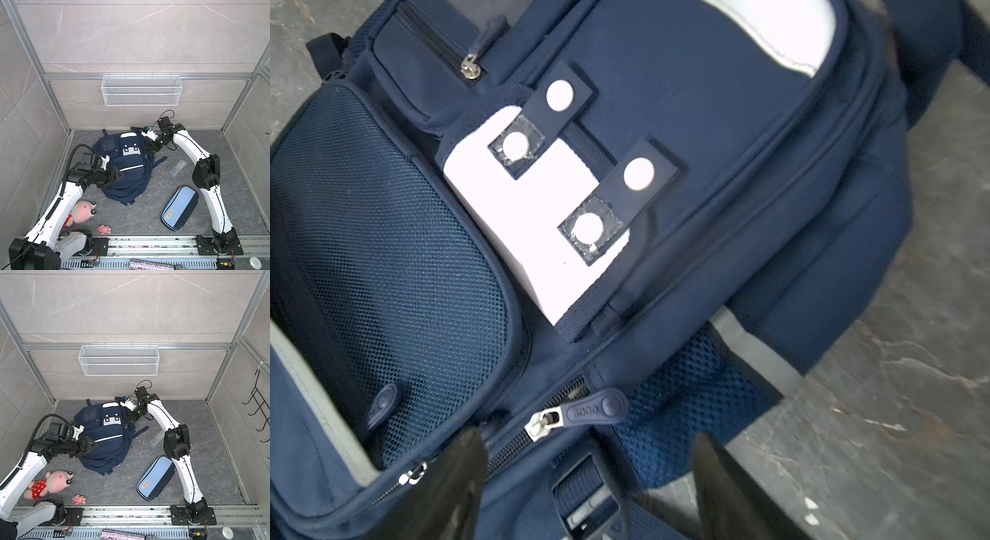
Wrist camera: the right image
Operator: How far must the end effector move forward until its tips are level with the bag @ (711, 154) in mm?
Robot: 78 millimeters
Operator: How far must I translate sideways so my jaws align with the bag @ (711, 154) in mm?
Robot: 56 millimeters right
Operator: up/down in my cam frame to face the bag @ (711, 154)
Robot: up
